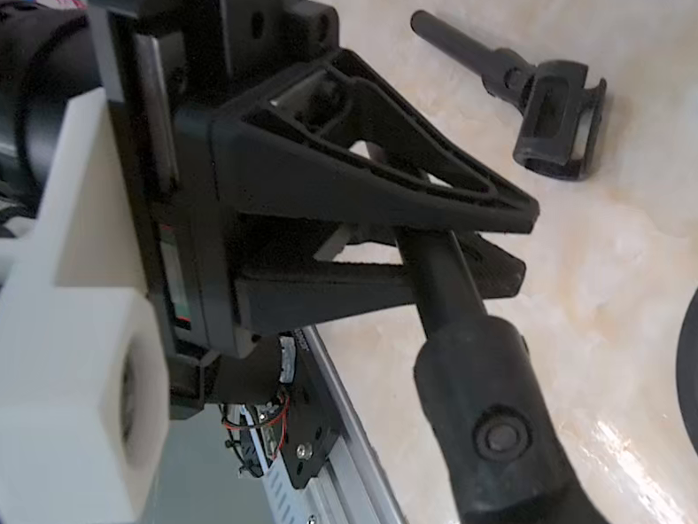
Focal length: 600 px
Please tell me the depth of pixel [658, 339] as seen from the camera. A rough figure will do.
Around 24 cm.
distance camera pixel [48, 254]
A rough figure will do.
Around 12 cm.
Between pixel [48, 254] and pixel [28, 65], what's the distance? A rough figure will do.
Around 8 cm.
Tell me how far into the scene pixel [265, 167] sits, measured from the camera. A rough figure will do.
Around 15 cm.
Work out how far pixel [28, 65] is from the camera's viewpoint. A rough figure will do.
Around 18 cm.
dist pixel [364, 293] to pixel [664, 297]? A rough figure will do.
Around 15 cm.
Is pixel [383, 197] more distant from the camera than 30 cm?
No.
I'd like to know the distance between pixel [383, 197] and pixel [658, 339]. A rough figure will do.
Around 16 cm.
